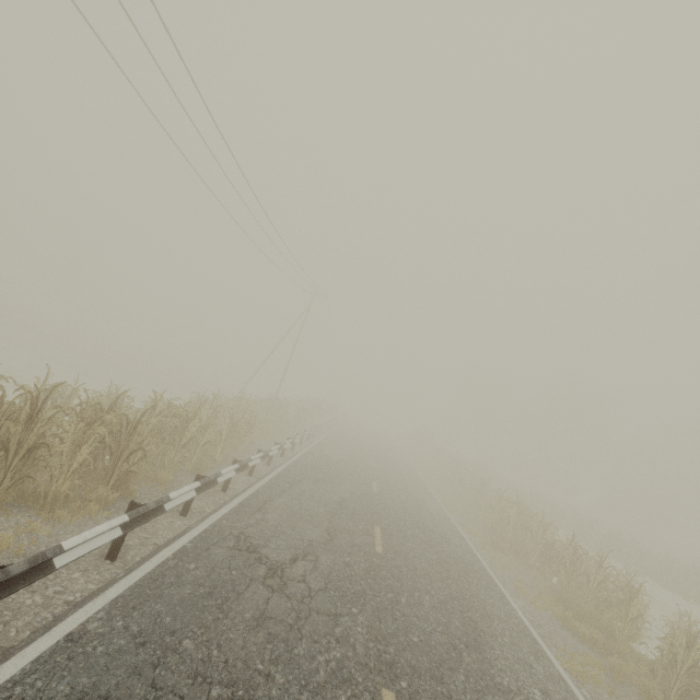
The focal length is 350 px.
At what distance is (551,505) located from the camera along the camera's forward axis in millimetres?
26016

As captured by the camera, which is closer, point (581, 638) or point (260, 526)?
point (260, 526)

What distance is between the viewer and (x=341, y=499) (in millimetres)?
11469

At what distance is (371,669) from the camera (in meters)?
4.57

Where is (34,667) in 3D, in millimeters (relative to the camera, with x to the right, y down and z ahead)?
(-2895, 2915, 3211)

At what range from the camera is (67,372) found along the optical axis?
62.7 feet

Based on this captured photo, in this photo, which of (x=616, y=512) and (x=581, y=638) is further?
(x=616, y=512)

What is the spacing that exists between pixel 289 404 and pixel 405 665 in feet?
67.6

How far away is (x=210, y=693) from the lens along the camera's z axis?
3500 millimetres

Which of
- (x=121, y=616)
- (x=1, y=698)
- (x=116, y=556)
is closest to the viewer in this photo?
(x=1, y=698)

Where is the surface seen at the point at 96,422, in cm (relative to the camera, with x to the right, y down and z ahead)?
(-461, 132, 637)

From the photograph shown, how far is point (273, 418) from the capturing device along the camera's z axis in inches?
760

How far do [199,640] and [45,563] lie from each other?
1.89 metres

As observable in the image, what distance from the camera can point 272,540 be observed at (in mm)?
7090

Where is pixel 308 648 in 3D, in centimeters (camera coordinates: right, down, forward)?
(-53, 388, 456)

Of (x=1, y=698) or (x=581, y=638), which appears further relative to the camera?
(x=581, y=638)

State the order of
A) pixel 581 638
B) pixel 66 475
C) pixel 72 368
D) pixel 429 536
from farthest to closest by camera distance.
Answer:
pixel 72 368
pixel 429 536
pixel 581 638
pixel 66 475

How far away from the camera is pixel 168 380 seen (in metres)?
29.8
